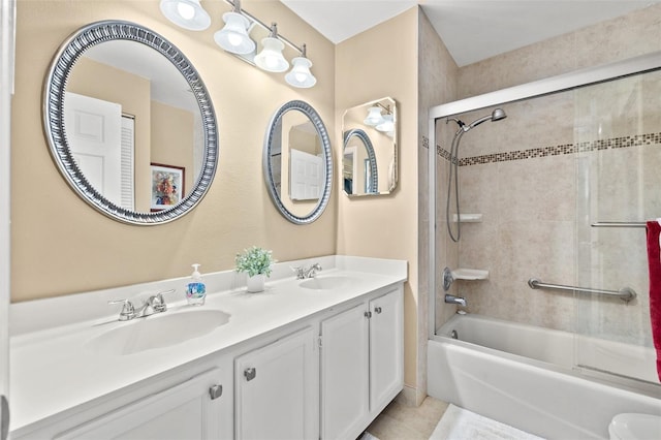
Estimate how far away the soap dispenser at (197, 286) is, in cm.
129.6
